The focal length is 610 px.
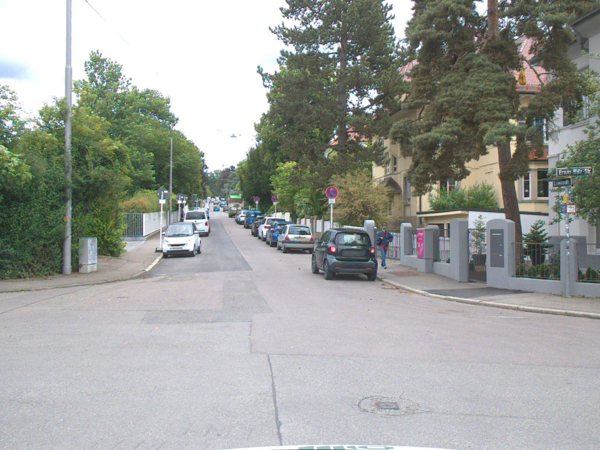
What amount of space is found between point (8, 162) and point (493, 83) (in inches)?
506

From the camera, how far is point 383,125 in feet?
121

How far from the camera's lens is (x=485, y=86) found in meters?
16.3

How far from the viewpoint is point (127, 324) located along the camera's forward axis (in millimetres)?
9983

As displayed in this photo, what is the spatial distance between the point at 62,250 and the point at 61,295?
5342 mm

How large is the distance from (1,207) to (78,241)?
335 centimetres

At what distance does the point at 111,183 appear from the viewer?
19.6 metres

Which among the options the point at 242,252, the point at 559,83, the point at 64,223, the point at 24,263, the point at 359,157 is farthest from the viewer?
the point at 359,157

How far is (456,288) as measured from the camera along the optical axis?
53.9ft

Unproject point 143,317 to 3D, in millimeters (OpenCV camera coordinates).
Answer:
(-2751, 1554, 10753)

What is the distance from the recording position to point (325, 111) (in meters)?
36.7

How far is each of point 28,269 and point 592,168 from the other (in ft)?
50.3

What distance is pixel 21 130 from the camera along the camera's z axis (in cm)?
1707

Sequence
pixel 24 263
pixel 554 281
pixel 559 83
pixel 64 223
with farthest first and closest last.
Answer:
pixel 64 223, pixel 24 263, pixel 559 83, pixel 554 281

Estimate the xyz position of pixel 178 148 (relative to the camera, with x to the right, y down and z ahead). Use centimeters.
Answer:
(-1300, -778, 6511)

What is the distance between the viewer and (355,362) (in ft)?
23.2

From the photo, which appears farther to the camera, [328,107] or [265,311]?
[328,107]

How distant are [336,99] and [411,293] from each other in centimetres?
2476

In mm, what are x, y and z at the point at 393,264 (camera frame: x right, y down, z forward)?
(3702, 1504, 23795)

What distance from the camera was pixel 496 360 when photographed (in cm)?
735

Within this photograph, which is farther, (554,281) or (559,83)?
(559,83)

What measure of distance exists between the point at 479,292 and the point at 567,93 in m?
5.77

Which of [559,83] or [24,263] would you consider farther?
[24,263]
